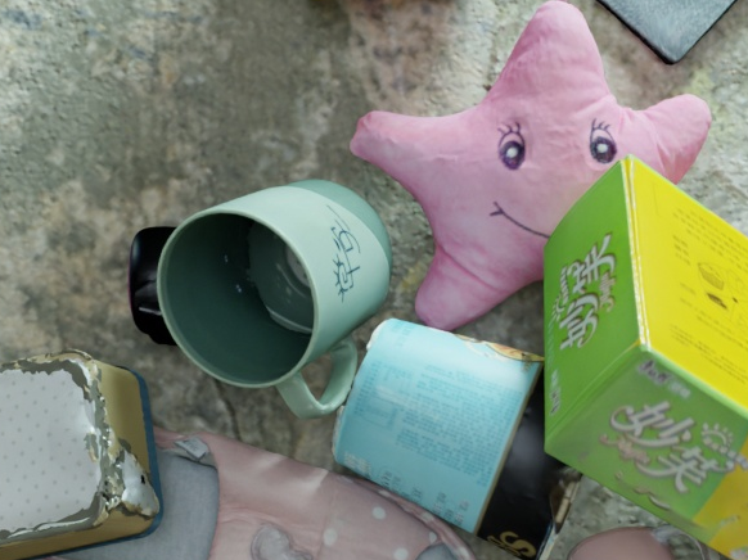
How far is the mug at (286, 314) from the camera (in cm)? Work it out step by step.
Endpoints: (302, 181), (302, 418)
Real size ≈ 11.7 cm
Size in the image = 418 - 181 = 237 px
Focal length ≈ 1180 px
Depth = focal length · real size / size in the image = 1180 · 11.7 / 237 = 58.3 cm
